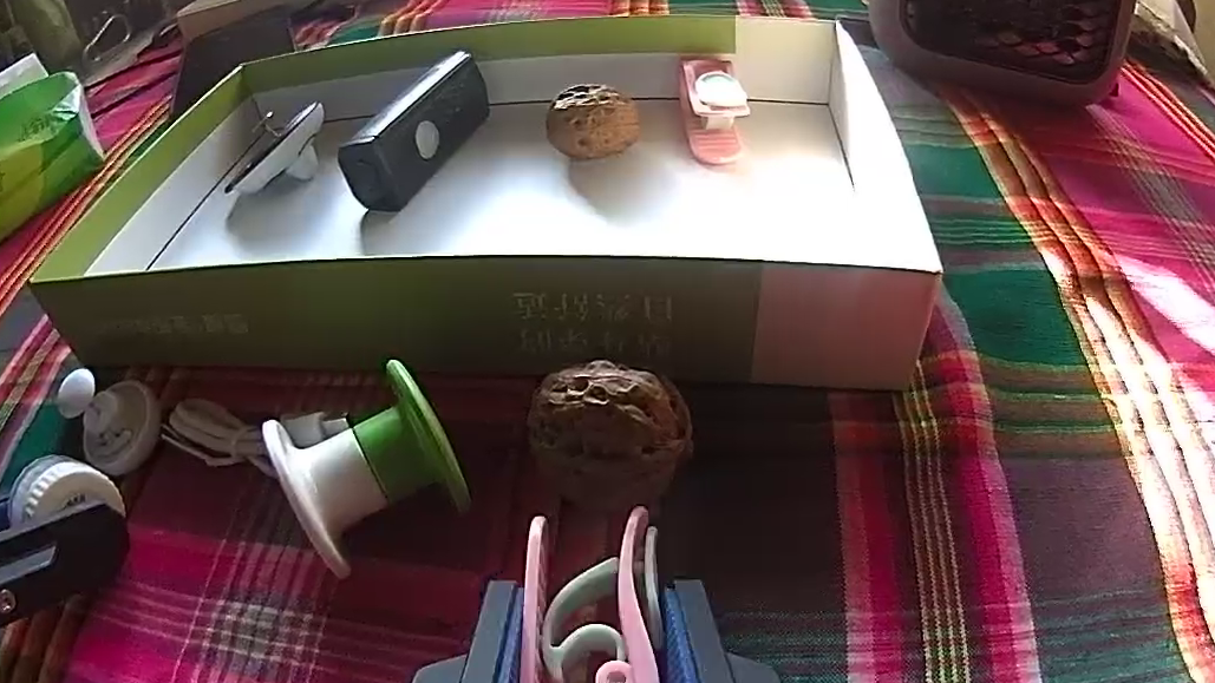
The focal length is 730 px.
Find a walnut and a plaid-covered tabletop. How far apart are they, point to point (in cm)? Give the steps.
Walnut: pixel (611, 433), depth ≈ 12.8 cm
Plaid-covered tabletop: pixel (1122, 455), depth ≈ 13.7 cm
Offset across the image ≈ 12.2 cm
Depth offset = 13.7 - 12.8 = 0.9 cm
Distance = √(offset across the image² + depth offset²) = √(12.2² + 0.9²) = 12.2 cm
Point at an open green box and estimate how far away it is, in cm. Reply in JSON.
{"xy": [472, 327], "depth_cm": 15.7}
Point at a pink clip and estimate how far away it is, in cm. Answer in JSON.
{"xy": [592, 669], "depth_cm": 11.2}
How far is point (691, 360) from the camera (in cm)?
15.6
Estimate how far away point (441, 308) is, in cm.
15.4
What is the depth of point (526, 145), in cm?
23.8
